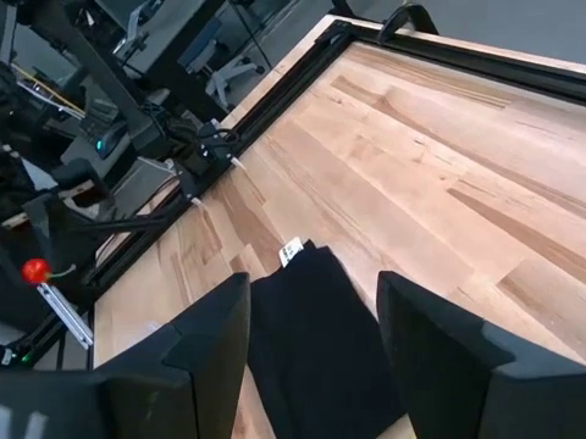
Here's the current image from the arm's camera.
What distance separates the surface at x=551, y=44 from the surface at x=392, y=105? (Unit: millimeters) Tell me briefly.
Best guess: 1484 mm.
In terms of distance to the camera, which is greater: the surface at x=326, y=290 or the surface at x=573, y=31? Tell me briefly.
The surface at x=573, y=31.
How far off is the surface at x=265, y=284 from whoever took this picture? (Unit: millimeters) Tell me briefly.
Looks like 494 mm.
camera to the surface at x=551, y=44 distance pls
(Unit: millimeters) Tell me briefly.
Roughly 1624 mm.
How far away does the surface at x=584, y=57 sit from the point where this was shot? (Unit: millimeters) Tell me briefly.
1487 mm, roughly.
